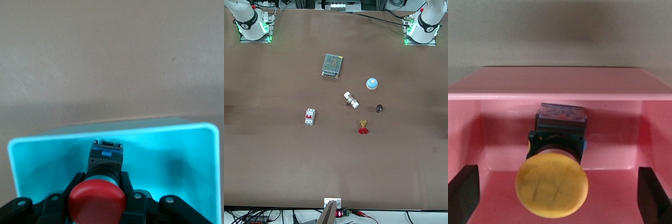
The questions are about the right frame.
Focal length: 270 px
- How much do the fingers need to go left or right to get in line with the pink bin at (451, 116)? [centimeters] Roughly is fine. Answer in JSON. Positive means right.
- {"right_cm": -7}
